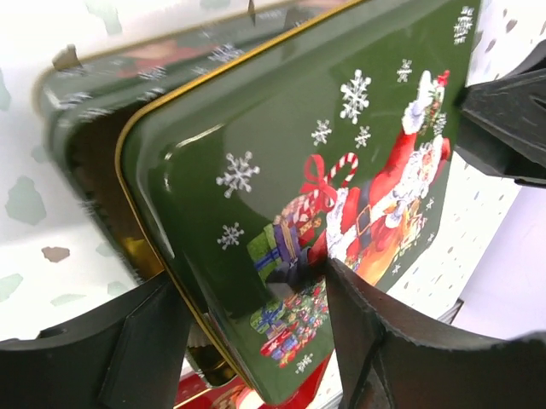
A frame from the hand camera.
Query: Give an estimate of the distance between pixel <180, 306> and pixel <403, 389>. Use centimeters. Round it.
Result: The distance is about 8 centimeters.
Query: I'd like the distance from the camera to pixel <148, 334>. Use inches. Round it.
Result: 4 inches.
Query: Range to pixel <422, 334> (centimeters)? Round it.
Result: 7 centimeters or so.
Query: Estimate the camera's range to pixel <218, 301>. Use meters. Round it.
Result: Pixel <218, 301> sits about 0.11 meters away.
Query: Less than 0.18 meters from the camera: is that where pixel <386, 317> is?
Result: Yes.
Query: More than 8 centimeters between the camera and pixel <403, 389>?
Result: No.
